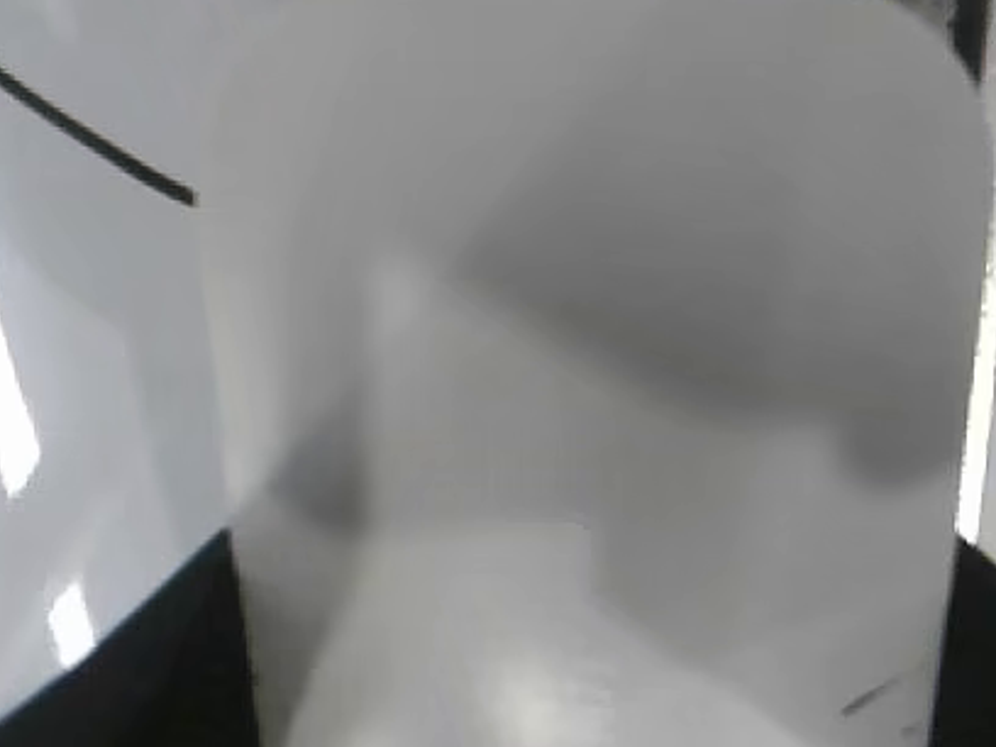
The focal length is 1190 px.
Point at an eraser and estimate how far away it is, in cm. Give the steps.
Position in the image: (591, 447)
Endpoints: (235, 478), (955, 478)
Apparent span = 955 - 235 = 720 px
Real span: about 5.7 cm
Depth = focal length * real span / apparent span = 1190 * 5.7 / 720 = 9.4 cm
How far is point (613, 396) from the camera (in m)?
0.092
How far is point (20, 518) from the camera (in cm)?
16.6
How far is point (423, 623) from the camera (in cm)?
9.9
